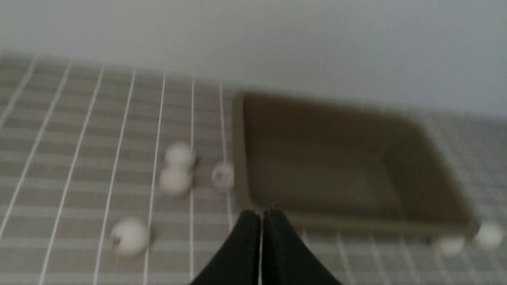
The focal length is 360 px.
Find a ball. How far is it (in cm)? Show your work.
Location: (131, 230)
Edge pixels: (126, 218), (135, 255)
Size in the image = sqrt((135 - 126)**2 + (255 - 218)**2) = 38 px
Actual size ~ 4.1 cm
Distance = focal length * actual size / size in the image = 360 * 4.1 / 38 = 38.8 cm
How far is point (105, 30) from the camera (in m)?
0.532
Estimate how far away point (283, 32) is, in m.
0.565
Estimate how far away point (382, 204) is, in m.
0.503
